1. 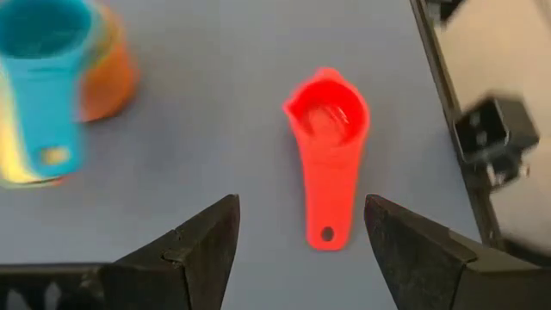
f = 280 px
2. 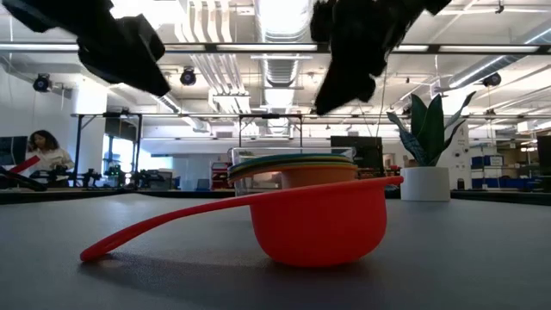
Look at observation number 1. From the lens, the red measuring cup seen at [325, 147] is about 21 centimeters away.
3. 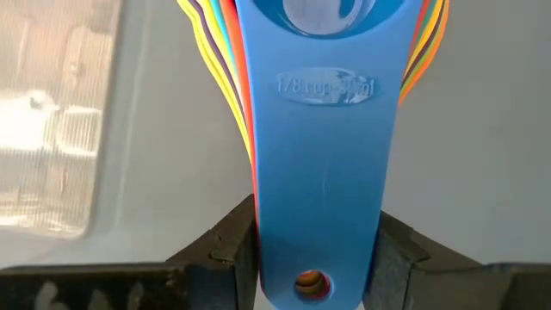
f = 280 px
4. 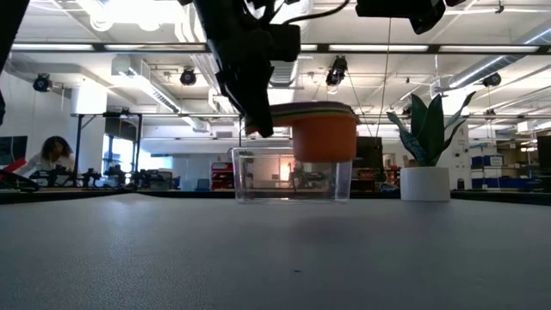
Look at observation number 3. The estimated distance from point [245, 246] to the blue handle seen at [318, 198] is 2 centimeters.
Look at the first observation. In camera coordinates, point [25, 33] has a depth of 20 centimeters.
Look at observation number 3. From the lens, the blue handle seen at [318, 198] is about 7 centimeters away.
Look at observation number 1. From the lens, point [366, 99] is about 28 centimeters away.
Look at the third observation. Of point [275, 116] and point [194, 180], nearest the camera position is point [275, 116].
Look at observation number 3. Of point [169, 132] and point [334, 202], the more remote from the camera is point [169, 132].
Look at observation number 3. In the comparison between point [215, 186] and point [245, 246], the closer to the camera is point [245, 246].
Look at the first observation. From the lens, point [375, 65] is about 31 centimeters away.
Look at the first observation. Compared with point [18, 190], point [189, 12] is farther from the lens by 10 centimeters.
